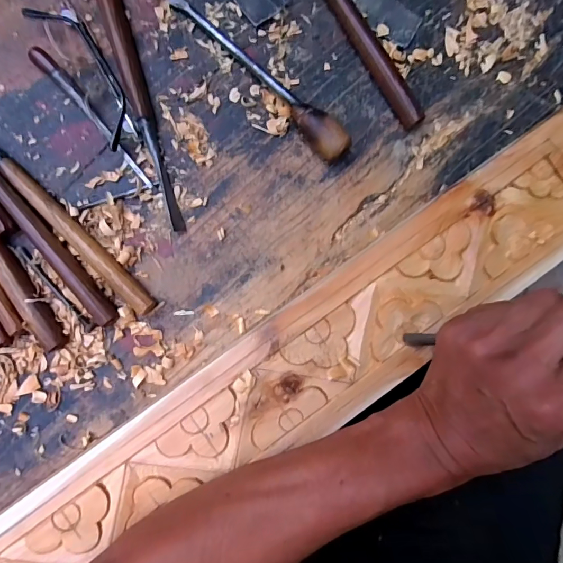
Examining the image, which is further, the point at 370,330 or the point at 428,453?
the point at 370,330

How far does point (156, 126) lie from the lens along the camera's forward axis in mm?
338

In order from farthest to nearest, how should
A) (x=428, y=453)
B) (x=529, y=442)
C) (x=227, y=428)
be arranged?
(x=227, y=428)
(x=428, y=453)
(x=529, y=442)

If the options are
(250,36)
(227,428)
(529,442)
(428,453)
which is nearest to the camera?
(529,442)

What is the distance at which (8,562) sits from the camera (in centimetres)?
29.5

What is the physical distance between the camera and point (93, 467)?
303 mm

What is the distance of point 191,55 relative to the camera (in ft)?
1.12

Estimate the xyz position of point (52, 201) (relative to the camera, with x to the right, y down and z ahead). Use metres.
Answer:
(-0.178, -0.062, 0.322)

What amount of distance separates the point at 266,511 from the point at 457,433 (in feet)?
0.42

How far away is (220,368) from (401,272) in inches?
6.09

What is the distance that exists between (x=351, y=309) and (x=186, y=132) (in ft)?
0.64

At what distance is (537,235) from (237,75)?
0.897 feet

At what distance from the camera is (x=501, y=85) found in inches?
14.17

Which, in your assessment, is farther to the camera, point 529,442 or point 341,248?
point 341,248

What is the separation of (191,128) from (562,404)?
310 mm

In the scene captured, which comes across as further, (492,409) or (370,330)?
(370,330)

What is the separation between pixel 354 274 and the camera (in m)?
0.32

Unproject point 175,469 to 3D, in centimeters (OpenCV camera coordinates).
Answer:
(-7.7, 13.8, 30.6)

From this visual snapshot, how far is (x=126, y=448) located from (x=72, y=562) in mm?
87

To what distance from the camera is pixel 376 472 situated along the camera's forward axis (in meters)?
0.26

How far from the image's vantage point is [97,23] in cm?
33.4

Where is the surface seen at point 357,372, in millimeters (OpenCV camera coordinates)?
(58, 69, 317)

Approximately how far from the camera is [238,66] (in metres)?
0.34
